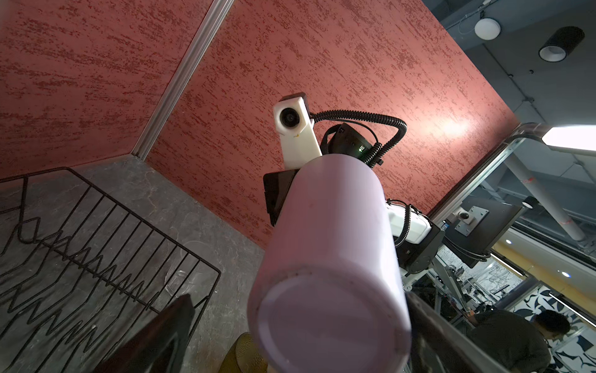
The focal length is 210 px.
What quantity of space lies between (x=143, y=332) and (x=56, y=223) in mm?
528

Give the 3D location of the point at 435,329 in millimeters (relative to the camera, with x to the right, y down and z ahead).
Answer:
(48, 46, 72)

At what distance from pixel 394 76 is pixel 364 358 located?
2.649 ft

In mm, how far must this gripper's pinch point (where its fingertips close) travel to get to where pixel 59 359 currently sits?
408

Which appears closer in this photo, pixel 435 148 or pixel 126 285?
pixel 126 285

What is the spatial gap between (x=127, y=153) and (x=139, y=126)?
11.1 cm

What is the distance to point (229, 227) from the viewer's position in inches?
30.10

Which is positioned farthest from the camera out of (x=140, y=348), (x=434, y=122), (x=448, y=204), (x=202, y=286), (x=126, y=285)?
(x=448, y=204)

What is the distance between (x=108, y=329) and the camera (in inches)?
13.36

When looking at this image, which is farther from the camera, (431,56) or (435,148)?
(435,148)

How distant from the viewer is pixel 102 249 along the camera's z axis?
41.0 centimetres

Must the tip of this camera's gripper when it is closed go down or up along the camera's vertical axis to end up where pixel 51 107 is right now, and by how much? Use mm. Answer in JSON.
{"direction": "up", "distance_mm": 188}

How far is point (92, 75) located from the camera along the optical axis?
1.398 ft

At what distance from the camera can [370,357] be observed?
0.078 metres

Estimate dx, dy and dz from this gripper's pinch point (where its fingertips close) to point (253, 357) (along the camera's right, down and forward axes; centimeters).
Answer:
(-7.6, 24.6, 29.2)

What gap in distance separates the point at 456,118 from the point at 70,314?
3.595 ft

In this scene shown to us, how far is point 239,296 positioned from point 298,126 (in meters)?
0.503

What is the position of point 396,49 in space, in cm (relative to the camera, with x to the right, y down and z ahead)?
(33.1, -41.4, 68.4)

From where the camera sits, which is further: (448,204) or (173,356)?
(448,204)

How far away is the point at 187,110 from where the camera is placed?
2.390 feet

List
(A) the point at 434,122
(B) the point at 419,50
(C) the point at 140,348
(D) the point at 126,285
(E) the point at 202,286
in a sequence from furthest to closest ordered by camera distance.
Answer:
(A) the point at 434,122 > (B) the point at 419,50 > (E) the point at 202,286 > (D) the point at 126,285 > (C) the point at 140,348

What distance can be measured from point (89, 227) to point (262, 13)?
0.702 m

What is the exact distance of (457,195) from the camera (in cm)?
80.0

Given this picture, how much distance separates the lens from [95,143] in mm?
556

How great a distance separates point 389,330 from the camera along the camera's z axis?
7.4cm

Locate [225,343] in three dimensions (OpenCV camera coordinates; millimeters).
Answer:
(-150, 317, 448)

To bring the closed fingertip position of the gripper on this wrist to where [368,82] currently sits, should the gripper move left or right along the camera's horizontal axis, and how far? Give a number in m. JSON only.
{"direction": "right", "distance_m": 0.250}
